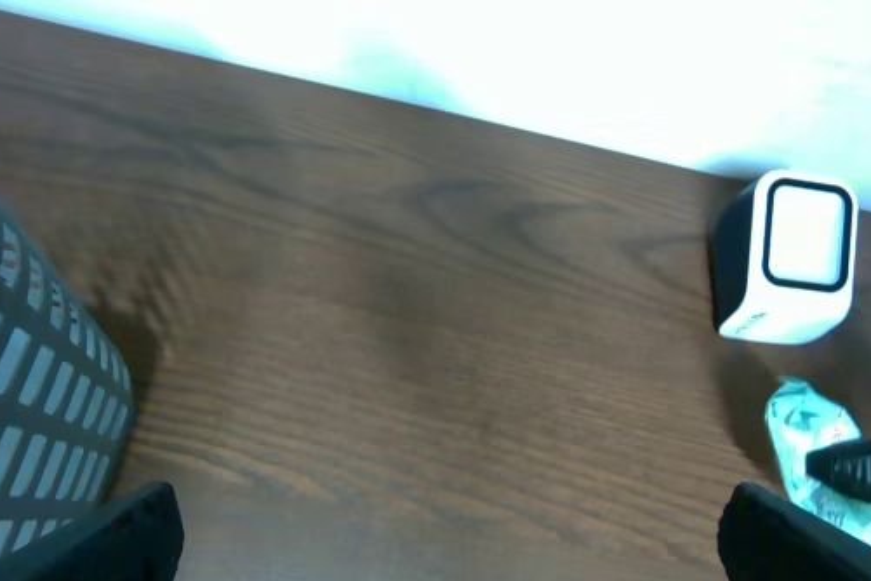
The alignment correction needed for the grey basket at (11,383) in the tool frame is 17.6 cm left and 5.3 cm down.
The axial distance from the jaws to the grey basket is 11.9 cm.
